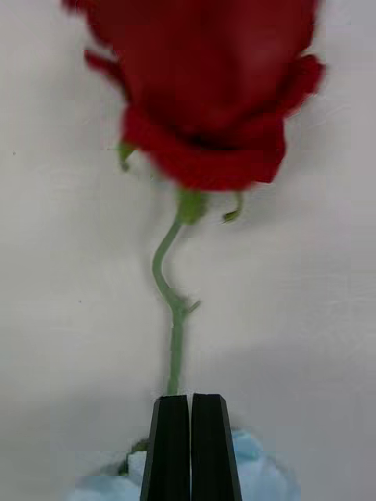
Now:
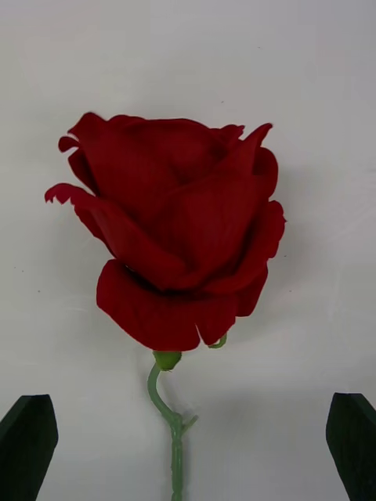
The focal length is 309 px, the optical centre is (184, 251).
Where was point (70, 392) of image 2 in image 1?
[66, 273]
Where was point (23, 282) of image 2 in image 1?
[15, 146]
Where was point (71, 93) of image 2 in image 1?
out of view
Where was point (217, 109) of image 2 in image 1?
out of view
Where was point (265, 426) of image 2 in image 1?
[266, 312]
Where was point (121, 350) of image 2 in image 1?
[125, 229]
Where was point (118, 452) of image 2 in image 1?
[116, 336]
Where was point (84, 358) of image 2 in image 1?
[84, 236]
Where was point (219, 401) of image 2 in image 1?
[223, 287]
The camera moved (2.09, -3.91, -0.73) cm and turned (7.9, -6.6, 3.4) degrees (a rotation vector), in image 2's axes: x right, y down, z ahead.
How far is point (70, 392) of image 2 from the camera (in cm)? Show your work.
Match in image 1: (66, 273)
Lens distortion: small
Corrected for the turn = (66, 273) rotated by (-7.9, 6.6, -3.4) degrees = (106, 321)
Parallax in y = 321 − 392 = -71 px
Pixels from centre = 321 − 251 = 70 px
Depth = (focal length × move down − pixels from centre × move ahead) ÷ parallax = (309 × (-3.91) − 70 × (-0.73)) ÷ (-71) = (-1208.19 − (-51.1)) ÷ (-71) = -1157.09 ÷ (-71) = 16.3 cm
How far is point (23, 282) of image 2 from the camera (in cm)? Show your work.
Match in image 1: (15, 146)
Lens distortion: small
Corrected for the turn = (15, 146) rotated by (-7.9, 6.6, -3.4) degrees = (59, 204)
Parallax in y = 204 − 282 = -78 px
Pixels from centre = 204 − 251 = -47 px
Depth = (focal length × move down − pixels from centre × move ahead) ÷ parallax = (309 × (-3.91) − (-47) × (-0.73)) ÷ (-78) = (-1208.19 − 34.31) ÷ (-78) = -1242.5 ÷ (-78) = 15.9 cm
